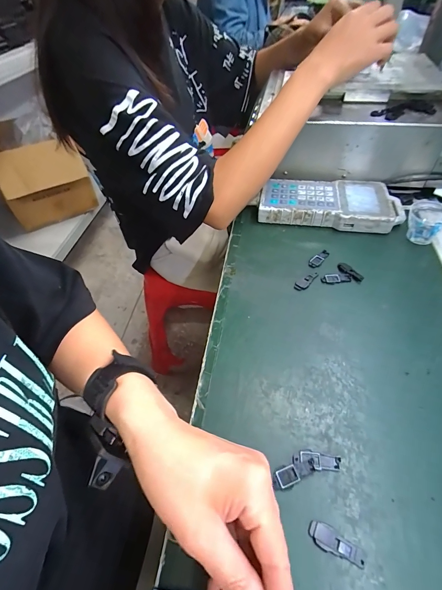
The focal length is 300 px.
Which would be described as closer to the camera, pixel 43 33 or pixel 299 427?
pixel 299 427

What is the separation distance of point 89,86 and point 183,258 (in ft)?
1.170

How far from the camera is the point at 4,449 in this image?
0.174 meters

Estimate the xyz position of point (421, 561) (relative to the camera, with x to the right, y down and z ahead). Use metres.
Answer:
(0.149, 0.198, 0.220)

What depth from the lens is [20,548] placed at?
0.179 m

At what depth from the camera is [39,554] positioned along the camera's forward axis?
19.5cm

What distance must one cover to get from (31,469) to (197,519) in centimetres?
10.8

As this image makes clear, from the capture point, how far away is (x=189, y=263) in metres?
0.700

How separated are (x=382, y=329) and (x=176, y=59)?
0.653m

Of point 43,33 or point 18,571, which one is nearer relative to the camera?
point 18,571

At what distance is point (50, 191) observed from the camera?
3.937 feet

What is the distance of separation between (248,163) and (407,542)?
0.453 meters

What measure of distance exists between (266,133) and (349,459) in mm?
421

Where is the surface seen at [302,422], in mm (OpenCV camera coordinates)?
(79, 123, 286)

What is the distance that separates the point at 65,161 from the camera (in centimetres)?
114.6

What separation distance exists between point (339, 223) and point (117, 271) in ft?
4.227

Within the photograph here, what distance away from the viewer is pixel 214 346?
0.346 meters

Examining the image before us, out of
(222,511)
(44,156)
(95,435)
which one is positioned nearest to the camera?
(222,511)

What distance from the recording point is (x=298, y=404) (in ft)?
0.975

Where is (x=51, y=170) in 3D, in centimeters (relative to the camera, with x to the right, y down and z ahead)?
(-66.4, -48.9, 116.4)

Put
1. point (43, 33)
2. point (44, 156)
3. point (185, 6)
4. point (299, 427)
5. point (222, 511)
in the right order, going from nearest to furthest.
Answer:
point (222, 511), point (299, 427), point (43, 33), point (185, 6), point (44, 156)

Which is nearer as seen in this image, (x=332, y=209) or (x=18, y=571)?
(x=18, y=571)

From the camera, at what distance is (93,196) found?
122.0cm
